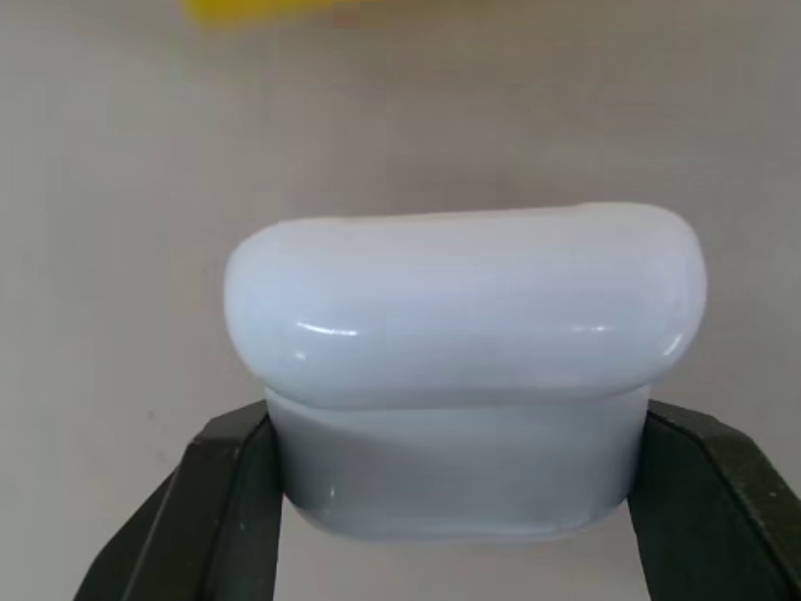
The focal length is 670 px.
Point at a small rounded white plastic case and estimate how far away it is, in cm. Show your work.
Location: (460, 365)
Opposite edges: (267, 388), (672, 366)
Span in the image = √((672 − 267)² + (388 − 366)²) = 406 px
True span ≈ 4.6 cm
Depth = focal length × true span / span in the image = 670 × 4.6 / 406 = 7.6 cm
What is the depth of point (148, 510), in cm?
7.0
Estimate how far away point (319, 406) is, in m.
0.08
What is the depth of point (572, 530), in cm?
8.8
